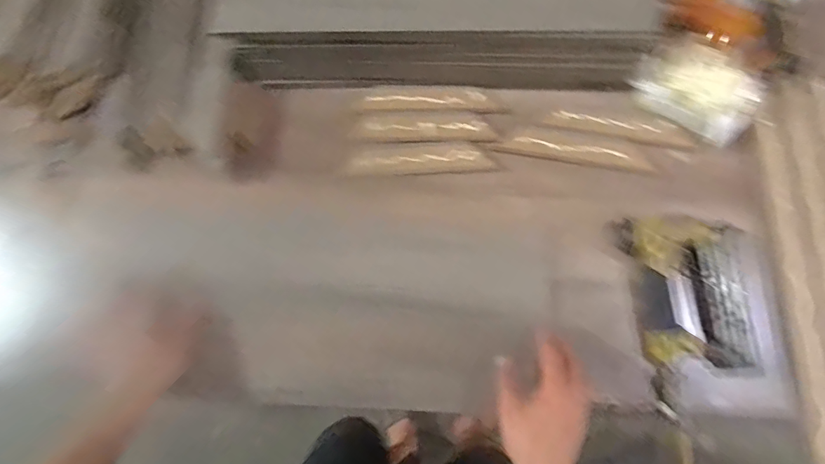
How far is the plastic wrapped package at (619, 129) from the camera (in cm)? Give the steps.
Opposite edges: (545, 114), (697, 143)
Physical span ≈ 21.8 cm
Apparent span = √((697 − 545)² + (143 − 114)²) = 155 px
Focal length ≈ 430 px
Distance from the camera = focal length × physical span / apparent span = 430 × 21.8 / 155 = 60.5 cm
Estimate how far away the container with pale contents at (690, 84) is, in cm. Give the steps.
Opposite edges: (641, 58), (753, 117)
Physical span ≈ 17.6 cm
Apparent span = √((753 − 641)² + (117 − 58)²) = 127 px
Distance from the camera = focal length × physical span / apparent span = 430 × 17.6 / 127 = 59.6 cm
